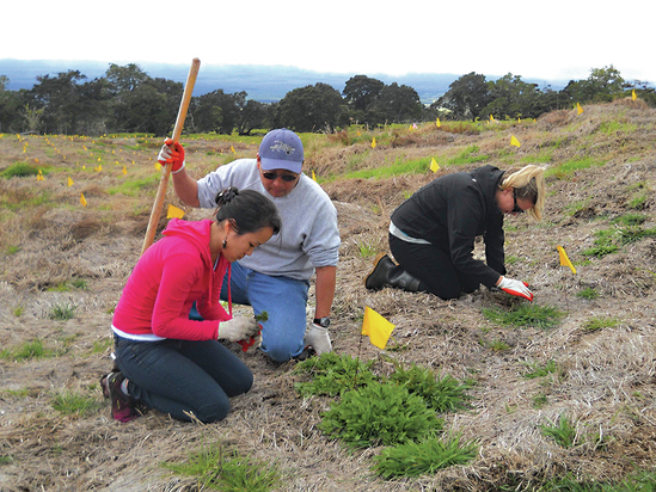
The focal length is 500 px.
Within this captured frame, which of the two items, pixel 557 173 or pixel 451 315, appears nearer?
pixel 451 315

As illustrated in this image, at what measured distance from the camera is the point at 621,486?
6.66ft

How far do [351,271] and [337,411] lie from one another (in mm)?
2890

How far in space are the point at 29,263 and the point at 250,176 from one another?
4.03 m

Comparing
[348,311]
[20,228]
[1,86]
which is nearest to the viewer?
[348,311]

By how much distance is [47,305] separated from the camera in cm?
500

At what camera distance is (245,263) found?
399cm

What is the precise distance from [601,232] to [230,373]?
13.4 feet

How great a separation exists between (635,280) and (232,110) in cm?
4525

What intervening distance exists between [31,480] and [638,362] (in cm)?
323

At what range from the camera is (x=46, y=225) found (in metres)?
7.76

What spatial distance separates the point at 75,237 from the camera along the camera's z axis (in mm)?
7486

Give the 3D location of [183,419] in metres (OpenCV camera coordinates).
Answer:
(-0.84, 1.02, 2.93)

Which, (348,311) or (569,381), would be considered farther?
(348,311)

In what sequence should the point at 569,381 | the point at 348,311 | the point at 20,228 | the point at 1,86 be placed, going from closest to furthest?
the point at 569,381, the point at 348,311, the point at 20,228, the point at 1,86

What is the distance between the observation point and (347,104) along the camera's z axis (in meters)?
36.2

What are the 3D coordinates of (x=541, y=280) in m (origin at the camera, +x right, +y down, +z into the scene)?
(1.98, 0.31, 4.65)

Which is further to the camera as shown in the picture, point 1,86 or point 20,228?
point 1,86

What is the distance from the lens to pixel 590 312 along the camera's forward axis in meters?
3.84

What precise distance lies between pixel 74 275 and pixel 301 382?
4.10 m

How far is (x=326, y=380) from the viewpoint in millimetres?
3070

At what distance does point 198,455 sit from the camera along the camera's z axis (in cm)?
239

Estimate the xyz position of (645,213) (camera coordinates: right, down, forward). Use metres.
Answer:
(3.41, -0.35, 5.40)
